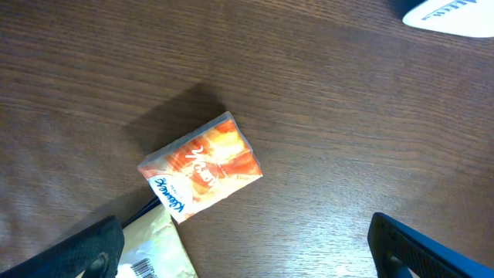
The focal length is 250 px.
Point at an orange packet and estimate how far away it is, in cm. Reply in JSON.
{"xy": [204, 166], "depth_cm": 17.3}
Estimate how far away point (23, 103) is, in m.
0.180
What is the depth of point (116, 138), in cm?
19.2
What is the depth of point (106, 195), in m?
0.201
